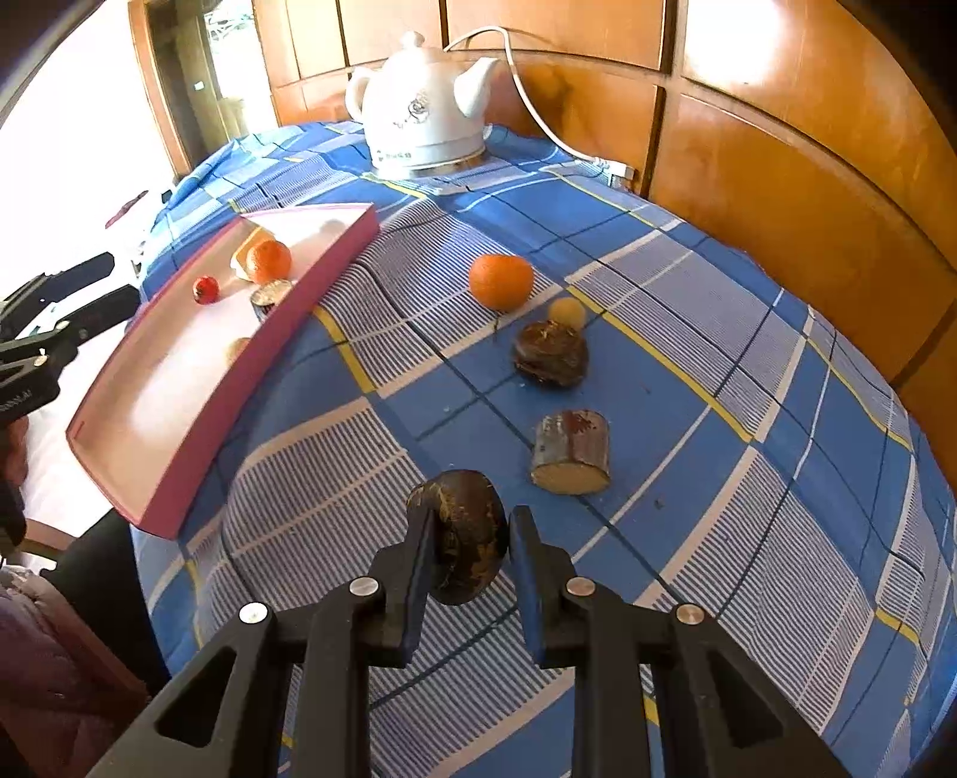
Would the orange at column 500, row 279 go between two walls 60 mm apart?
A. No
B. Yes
B
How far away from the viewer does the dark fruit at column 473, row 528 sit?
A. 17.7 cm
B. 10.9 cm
B
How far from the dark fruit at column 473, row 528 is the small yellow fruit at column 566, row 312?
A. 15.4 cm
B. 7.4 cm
A
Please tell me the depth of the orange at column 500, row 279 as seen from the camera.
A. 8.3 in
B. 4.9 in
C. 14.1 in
A
